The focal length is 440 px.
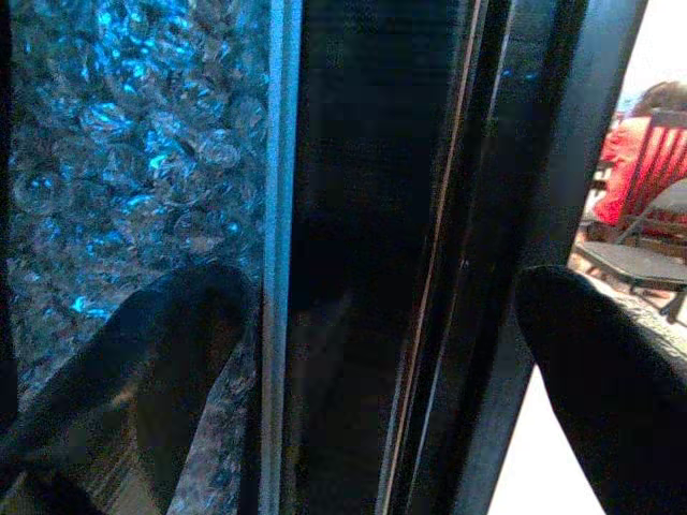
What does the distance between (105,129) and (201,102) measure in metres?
0.020

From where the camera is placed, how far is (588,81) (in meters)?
0.086

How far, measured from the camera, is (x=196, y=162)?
87mm

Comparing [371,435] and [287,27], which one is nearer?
[287,27]

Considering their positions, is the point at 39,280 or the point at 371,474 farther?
the point at 371,474

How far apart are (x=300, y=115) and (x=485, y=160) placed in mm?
40

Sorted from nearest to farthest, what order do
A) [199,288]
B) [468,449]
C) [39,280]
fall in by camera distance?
[199,288] < [39,280] < [468,449]

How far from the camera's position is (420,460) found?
0.411ft

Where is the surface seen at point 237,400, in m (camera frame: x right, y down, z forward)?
(-0.029, 0.040, 0.116)

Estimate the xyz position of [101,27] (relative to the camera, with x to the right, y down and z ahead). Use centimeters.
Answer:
(-4.4, -4.1, 7.8)

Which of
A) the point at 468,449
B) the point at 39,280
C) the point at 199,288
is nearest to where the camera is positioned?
the point at 199,288

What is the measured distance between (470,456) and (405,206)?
0.079 metres

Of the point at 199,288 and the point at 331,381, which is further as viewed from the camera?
the point at 331,381

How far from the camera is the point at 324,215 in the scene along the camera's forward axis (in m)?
0.095

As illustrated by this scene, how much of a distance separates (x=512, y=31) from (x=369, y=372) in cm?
8.4

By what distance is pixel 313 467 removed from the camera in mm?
126

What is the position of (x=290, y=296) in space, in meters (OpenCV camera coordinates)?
(-0.013, 0.010, 0.102)

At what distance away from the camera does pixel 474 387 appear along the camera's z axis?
11.6cm

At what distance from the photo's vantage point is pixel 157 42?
0.257 feet

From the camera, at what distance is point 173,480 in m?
0.069

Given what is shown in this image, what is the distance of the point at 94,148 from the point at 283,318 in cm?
5.4

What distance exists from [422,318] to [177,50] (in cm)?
7.7

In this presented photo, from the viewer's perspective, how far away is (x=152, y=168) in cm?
8.7
